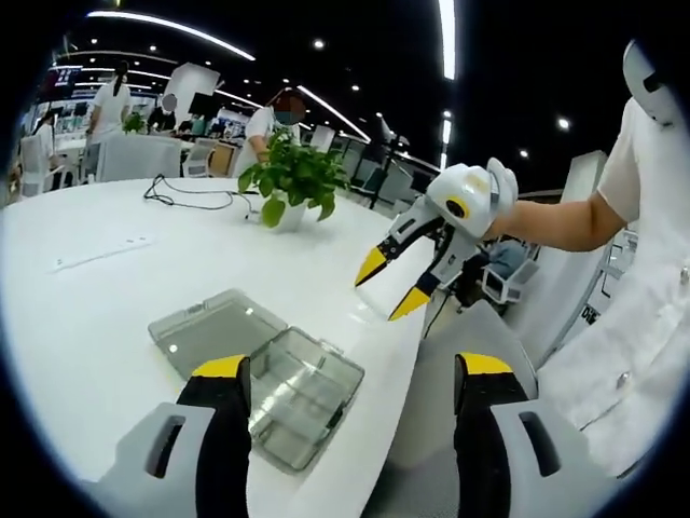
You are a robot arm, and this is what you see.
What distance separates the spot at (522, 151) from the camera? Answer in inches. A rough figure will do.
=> The camera is 122 in from the spot at (522, 151).
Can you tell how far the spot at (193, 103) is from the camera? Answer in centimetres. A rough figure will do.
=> 218 cm or so.
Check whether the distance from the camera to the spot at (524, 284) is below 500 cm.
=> yes
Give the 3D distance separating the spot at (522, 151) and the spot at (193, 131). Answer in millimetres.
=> ~5797 mm
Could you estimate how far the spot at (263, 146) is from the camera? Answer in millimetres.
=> About 1246 mm from the camera.
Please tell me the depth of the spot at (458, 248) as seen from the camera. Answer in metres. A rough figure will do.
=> 0.23 m from the camera.
